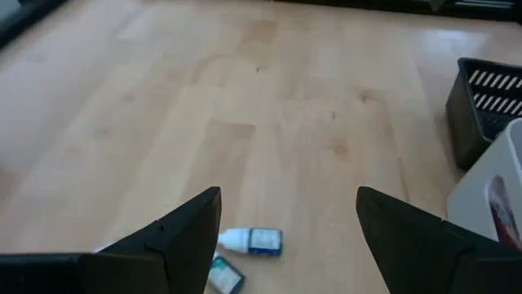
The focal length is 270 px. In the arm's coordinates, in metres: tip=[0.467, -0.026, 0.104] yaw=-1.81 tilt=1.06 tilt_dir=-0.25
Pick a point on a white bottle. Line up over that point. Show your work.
White bottle: at (250, 240)
Spot straight below the gripper: (273, 271)
Gap right in the picture ≈ -0.016 m
Gap up in the picture ≈ 0.016 m
Picture right, in the arm's axes = (cos(yaw), sin(yaw)) = (cos(-1.81), sin(-1.81)) = (-0.237, -0.972)
Picture up, in the arm's axes = (-sin(yaw), cos(yaw)) = (0.972, -0.237)
Move = gap right × picture right + gap up × picture up = -0.016 × (-0.237, -0.972) + 0.016 × (0.972, -0.237) = (0.019, 0.012) m
Target = tip + move = (0.467, -0.026) + (0.019, 0.012) = (0.486, -0.014) m
Length of the move = √(0.019² + 0.012²) = 0.022 m
Already lined up (within 0.02 m)? 0.022 ≥ 0.02, so no
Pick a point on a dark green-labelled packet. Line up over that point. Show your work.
Dark green-labelled packet: at (222, 276)
Spot straight below the gripper: (273, 271)
Gap right in the picture ≈ -0.034 m
Gap up in the picture ≈ -0.008 m
Picture right, in the arm's axes = (cos(yaw), sin(yaw)) = (cos(-1.81), sin(-1.81)) = (-0.237, -0.972)
Picture up, in the arm's axes = (-sin(yaw), cos(yaw)) = (0.972, -0.237)
Move = gap right × picture right + gap up × picture up = -0.034 × (-0.237, -0.972) + (-0.008) × (0.972, -0.237) = (0.000, 0.035) m
Target = tip + move = (0.467, -0.026) + (0.000, 0.035) = (0.467, 0.009) m
Length of the move = √(0.000² + 0.035²) = 0.035 m
Already lined up (within 0.02 m)? 0.035 ≥ 0.02, so no
